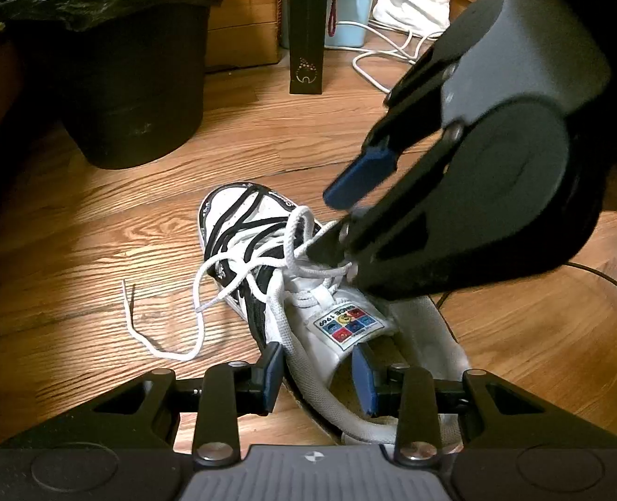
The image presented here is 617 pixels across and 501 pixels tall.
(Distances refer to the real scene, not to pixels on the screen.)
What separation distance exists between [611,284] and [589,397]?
175 millimetres

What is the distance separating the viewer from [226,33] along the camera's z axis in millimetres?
522

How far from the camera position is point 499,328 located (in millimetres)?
293

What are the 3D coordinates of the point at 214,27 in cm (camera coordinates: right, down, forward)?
(-16.7, -39.4, 50.7)

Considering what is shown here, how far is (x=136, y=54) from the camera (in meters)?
0.289

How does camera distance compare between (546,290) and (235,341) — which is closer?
(235,341)

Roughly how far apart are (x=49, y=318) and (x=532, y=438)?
388 millimetres

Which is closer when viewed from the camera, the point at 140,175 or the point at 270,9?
the point at 140,175

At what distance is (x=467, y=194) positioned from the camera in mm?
80

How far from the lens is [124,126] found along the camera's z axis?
35.7 centimetres

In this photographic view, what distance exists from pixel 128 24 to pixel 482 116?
0.331 meters

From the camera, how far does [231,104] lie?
0.508 meters

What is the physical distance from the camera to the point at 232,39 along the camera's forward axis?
0.536 meters

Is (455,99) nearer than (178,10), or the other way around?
(455,99)

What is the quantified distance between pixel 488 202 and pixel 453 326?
0.832ft

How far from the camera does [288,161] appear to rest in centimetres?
42.2

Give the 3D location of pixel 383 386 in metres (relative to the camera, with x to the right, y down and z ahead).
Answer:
(0.023, 0.041, 0.099)
